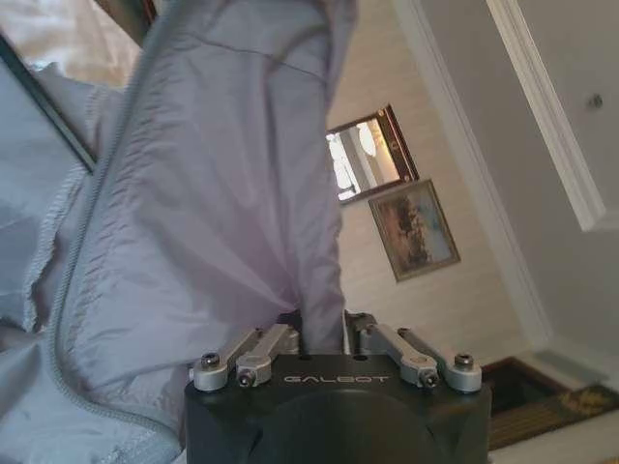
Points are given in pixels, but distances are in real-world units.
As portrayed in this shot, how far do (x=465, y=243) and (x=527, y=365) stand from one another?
3.751 feet

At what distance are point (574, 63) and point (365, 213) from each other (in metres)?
1.89

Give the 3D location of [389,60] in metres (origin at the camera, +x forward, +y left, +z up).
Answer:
(3.615, -0.813, 1.672)

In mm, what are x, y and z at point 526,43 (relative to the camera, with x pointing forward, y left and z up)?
(2498, -1481, 1272)

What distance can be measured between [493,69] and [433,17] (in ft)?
3.16

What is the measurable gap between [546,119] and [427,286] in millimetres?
1674

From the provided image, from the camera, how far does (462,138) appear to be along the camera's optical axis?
11.618 feet

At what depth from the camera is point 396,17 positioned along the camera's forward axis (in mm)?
3627

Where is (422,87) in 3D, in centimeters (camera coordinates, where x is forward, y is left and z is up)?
(358.4, -111.8, 139.9)

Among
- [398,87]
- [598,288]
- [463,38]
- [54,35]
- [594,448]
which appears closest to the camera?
[54,35]

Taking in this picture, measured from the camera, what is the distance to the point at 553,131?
250.3cm

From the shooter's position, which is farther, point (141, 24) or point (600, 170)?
point (141, 24)

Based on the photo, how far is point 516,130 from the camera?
2804 mm

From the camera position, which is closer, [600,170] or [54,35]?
[54,35]

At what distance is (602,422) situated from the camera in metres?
2.15

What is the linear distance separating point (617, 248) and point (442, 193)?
1486 mm

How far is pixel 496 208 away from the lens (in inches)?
137.06

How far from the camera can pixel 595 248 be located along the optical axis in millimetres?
2448

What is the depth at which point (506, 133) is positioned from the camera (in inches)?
116.71

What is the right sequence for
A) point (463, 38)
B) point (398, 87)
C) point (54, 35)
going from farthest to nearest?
point (398, 87) > point (463, 38) > point (54, 35)

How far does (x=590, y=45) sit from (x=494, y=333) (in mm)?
2394

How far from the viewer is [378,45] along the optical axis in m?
3.63

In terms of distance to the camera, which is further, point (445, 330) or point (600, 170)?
point (445, 330)
